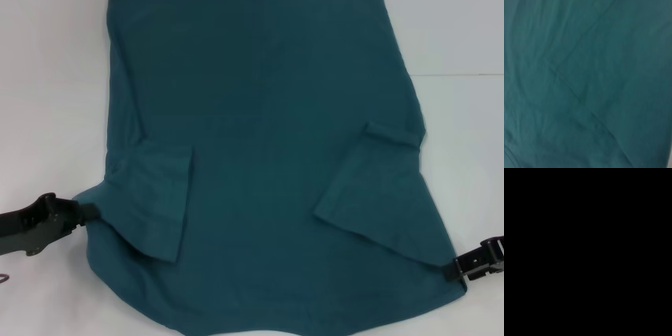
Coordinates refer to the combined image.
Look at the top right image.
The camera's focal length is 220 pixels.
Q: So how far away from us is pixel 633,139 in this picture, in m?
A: around 0.212 metres
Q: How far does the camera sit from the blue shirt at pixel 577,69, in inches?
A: around 10.2 inches
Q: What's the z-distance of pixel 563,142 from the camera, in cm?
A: around 25.1 centimetres
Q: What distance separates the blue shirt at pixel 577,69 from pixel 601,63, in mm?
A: around 32 millimetres
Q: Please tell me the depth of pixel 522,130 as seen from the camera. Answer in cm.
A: around 28.5 centimetres
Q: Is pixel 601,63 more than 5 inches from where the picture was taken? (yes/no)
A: yes
